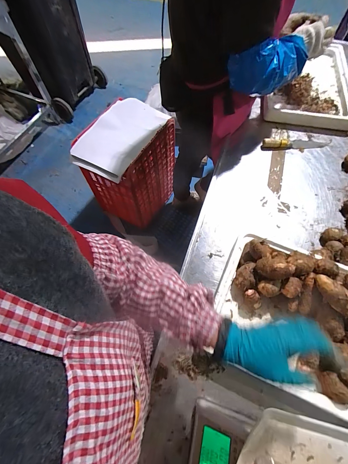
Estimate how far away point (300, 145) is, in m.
0.736
